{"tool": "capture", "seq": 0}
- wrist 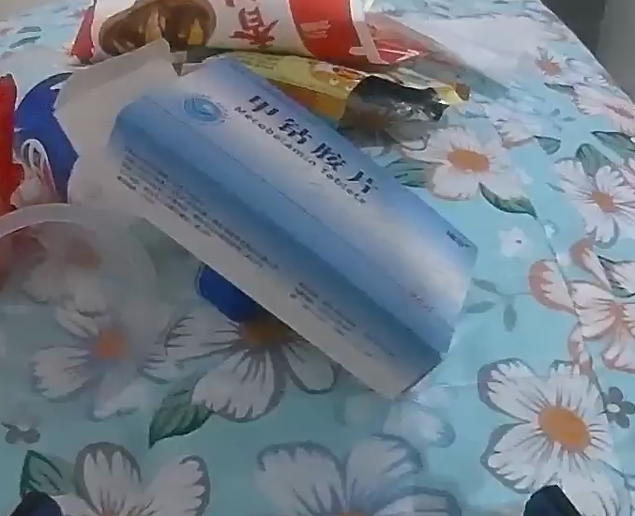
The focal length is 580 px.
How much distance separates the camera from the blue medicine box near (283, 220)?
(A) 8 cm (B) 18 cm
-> (B) 18 cm
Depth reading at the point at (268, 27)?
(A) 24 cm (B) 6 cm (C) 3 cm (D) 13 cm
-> (A) 24 cm
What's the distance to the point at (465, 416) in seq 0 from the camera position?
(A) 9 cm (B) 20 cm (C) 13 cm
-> (B) 20 cm
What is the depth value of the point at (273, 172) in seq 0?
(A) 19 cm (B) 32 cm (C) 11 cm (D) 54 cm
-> (A) 19 cm
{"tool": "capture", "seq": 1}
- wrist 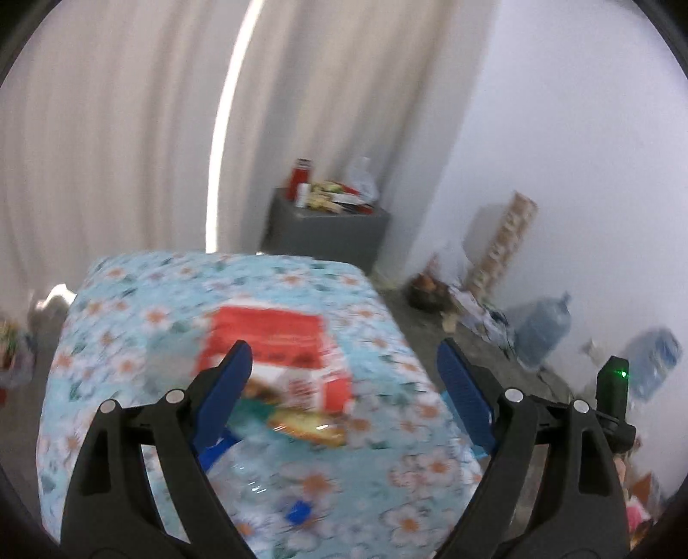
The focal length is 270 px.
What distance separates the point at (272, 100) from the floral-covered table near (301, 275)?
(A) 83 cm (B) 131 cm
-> (A) 83 cm
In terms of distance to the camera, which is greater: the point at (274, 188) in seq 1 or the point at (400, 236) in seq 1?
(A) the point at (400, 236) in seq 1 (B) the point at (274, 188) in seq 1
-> (A) the point at (400, 236) in seq 1
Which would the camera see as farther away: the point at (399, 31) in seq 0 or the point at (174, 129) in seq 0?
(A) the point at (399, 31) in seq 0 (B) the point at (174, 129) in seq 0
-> (A) the point at (399, 31) in seq 0
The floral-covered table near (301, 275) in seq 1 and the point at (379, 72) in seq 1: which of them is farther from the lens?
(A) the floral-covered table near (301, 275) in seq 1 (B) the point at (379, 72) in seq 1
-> (B) the point at (379, 72) in seq 1
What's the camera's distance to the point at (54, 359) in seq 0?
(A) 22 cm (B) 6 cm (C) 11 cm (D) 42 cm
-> (A) 22 cm
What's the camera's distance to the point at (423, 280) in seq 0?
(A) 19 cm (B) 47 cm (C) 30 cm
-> (A) 19 cm
